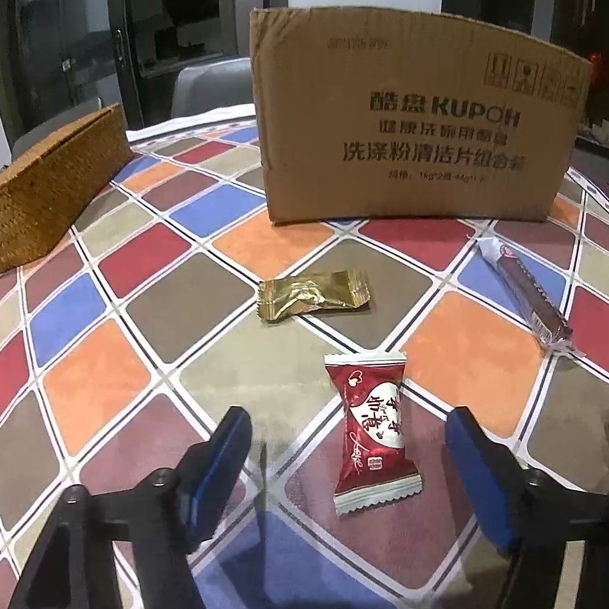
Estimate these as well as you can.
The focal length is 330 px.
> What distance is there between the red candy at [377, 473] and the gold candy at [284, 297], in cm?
10.2 cm
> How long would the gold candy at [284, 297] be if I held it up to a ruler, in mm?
59 mm
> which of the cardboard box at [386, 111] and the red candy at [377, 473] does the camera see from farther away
The cardboard box
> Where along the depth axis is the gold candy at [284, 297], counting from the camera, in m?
0.173 m
